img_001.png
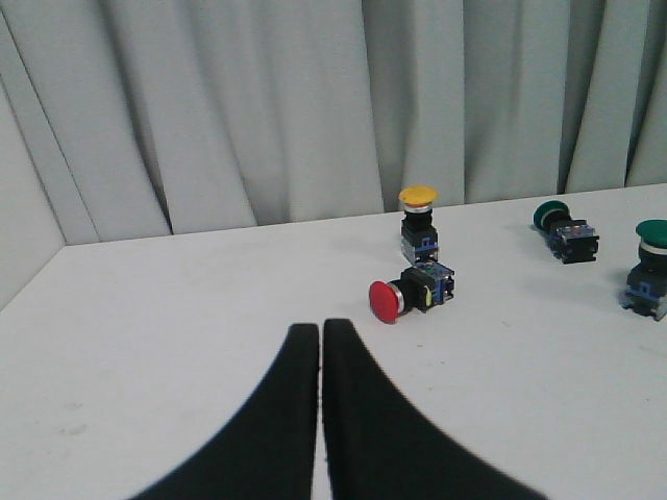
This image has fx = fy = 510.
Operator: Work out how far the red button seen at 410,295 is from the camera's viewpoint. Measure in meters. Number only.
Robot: 0.455
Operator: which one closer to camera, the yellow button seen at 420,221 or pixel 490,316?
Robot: pixel 490,316
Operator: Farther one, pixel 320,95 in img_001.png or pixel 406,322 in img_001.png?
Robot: pixel 320,95 in img_001.png
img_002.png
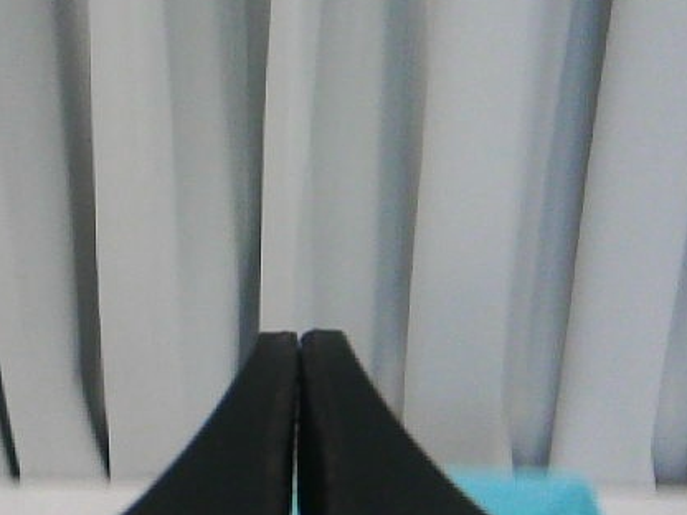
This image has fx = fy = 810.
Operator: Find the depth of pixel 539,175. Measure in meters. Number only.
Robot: 0.589
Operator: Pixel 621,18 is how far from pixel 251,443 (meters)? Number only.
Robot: 0.514
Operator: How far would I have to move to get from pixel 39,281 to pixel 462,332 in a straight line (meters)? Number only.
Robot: 0.326
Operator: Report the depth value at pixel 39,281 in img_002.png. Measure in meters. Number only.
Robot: 0.615
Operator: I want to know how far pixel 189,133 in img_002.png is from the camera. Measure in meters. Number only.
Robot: 0.566
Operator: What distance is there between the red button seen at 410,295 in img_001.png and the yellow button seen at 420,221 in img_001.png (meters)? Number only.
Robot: 0.101
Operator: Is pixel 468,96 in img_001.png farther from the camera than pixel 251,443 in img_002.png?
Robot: Yes
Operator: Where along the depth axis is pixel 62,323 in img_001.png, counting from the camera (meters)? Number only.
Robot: 0.526
